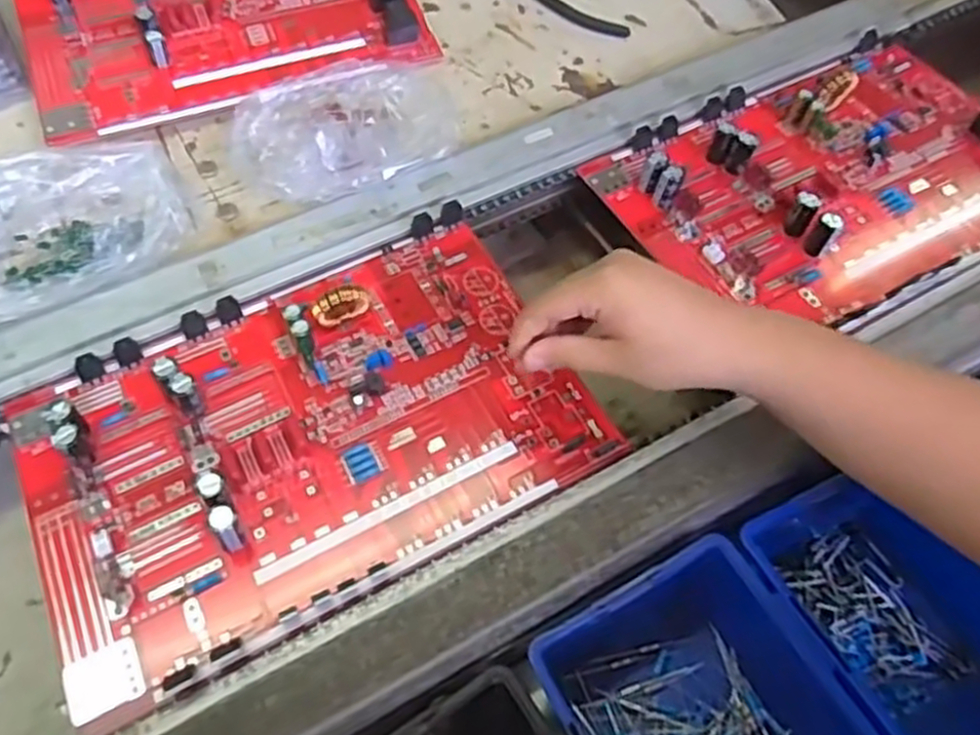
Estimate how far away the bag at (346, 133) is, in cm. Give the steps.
Edge pixels: (236, 165), (450, 93)
True span ≈ 16.7 cm
Span in pixels = √((450 − 236)² + (165 − 93)²) = 226 px
Focal length ≈ 780 px
Depth = focal length × true span ÷ span in pixels = 780 × 16.7 ÷ 226 = 57.6 cm
